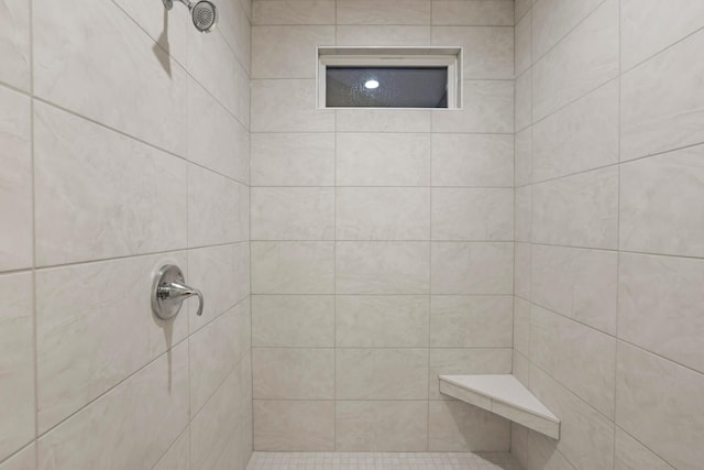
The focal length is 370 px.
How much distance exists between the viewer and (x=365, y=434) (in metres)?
2.02

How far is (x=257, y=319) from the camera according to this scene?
2.01 meters

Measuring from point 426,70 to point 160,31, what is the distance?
1493 millimetres

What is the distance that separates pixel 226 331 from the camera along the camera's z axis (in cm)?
157

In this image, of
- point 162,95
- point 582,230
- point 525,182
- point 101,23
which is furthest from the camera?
point 525,182

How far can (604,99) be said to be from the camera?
1280 mm

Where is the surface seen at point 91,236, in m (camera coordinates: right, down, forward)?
(-0.53, 0.00, 0.75)

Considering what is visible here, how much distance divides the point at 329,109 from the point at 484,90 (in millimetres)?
836

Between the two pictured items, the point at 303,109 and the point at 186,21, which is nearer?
the point at 186,21

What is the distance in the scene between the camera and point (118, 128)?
83cm

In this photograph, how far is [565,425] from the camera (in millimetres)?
1511

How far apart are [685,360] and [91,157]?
1.50 meters

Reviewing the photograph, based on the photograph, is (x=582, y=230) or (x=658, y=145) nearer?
(x=658, y=145)

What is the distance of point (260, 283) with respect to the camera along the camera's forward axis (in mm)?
1997

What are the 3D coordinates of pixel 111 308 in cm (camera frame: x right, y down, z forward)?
(-53, 16, 81)

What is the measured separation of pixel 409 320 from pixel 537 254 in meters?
0.72

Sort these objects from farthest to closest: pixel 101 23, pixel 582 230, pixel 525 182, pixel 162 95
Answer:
pixel 525 182, pixel 582 230, pixel 162 95, pixel 101 23

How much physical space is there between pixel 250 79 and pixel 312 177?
62cm

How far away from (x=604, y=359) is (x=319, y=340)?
1286mm

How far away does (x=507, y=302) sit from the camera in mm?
2004

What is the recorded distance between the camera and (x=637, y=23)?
114 cm

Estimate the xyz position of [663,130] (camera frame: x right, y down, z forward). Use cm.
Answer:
(88, -29, 104)
